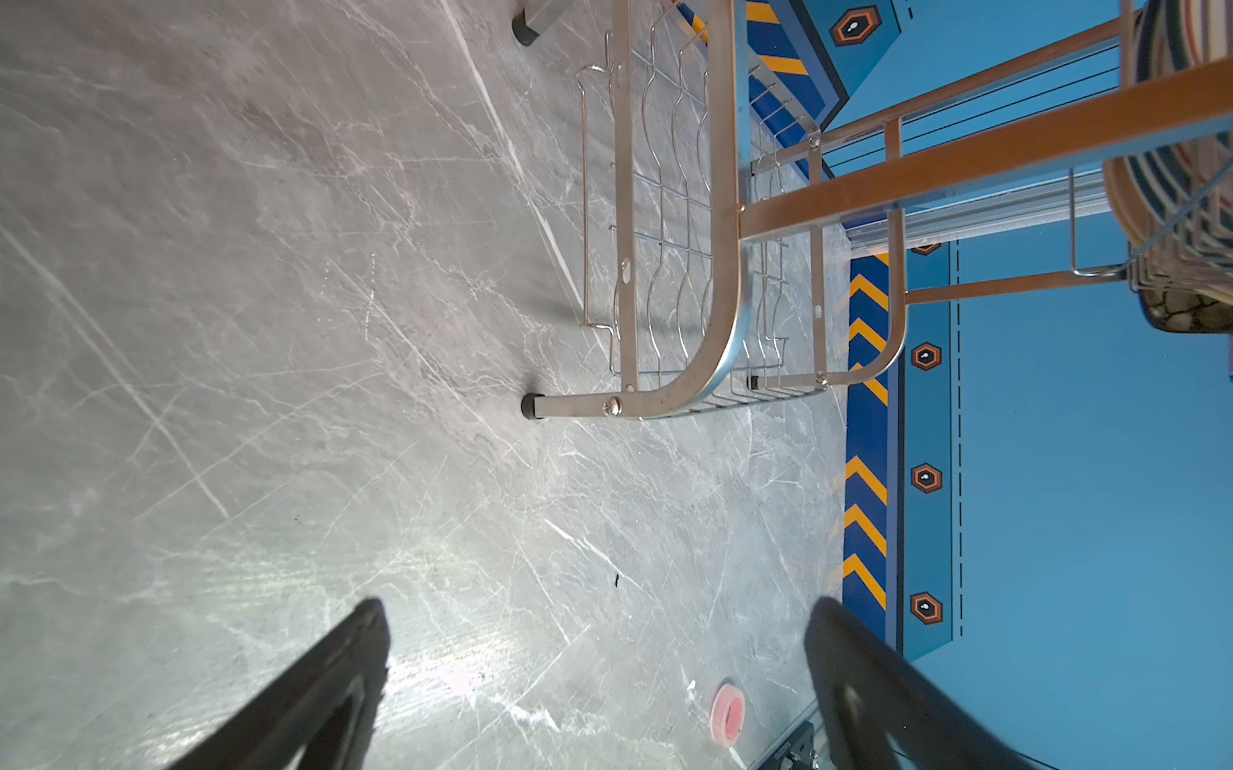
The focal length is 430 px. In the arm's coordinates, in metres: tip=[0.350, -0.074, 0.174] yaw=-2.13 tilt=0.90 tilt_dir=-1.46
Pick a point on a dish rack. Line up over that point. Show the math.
Dish rack: at (691, 271)
Spot straight below the gripper: (359, 504)
Gap right in the image ~ 0.289 m
Gap up in the image ~ 0.163 m
Image right, in the arm's axes = (cos(yaw), sin(yaw)) = (cos(-2.13), sin(-2.13)) = (-0.531, -0.848)
Image up, in the arm's axes = (-sin(yaw), cos(yaw)) = (0.848, -0.531)
Move = gap right * image right + gap up * image up = 0.289 * (-0.531, -0.848) + 0.163 * (0.848, -0.531) = (-0.015, -0.332) m
Goal = tip + move = (0.350, -0.074) + (-0.015, -0.332) = (0.335, -0.406) m
Distance to move = sqrt((-0.015)**2 + (-0.332)**2) = 0.332 m
Lined up before the move (within 0.02 m)? 0.332 >= 0.02, so no
